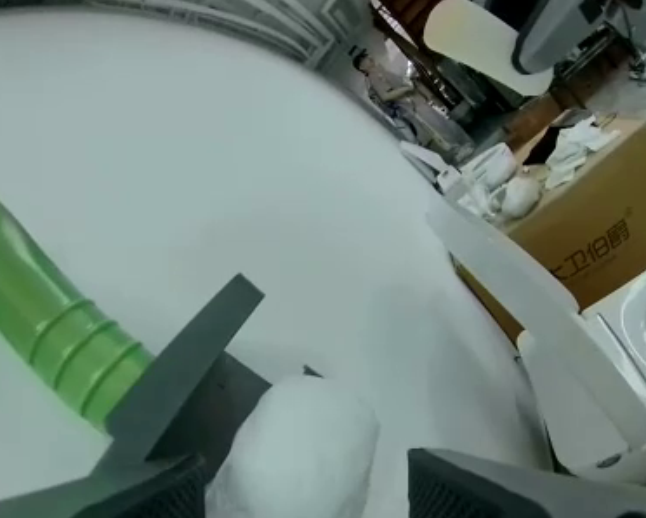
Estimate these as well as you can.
**Question:** Which lies at a shorter distance from the camera: the holder at (x=186, y=362) or the spot at pixel (x=511, y=115)?
[A] the holder at (x=186, y=362) [B] the spot at pixel (x=511, y=115)
**Answer:** [A]

**Question:** Kindly provide the distance between the holder at (x=186, y=362) and the spot at pixel (x=459, y=312).
[A] 106.4 centimeters [B] 69.8 centimeters
**Answer:** [B]

**Question:** What's the depth of the spot at pixel (x=381, y=355) in this frame?
[A] 33.0 centimeters [B] 60.4 centimeters [C] 110.5 centimeters [D] 202.3 centimeters
**Answer:** [A]

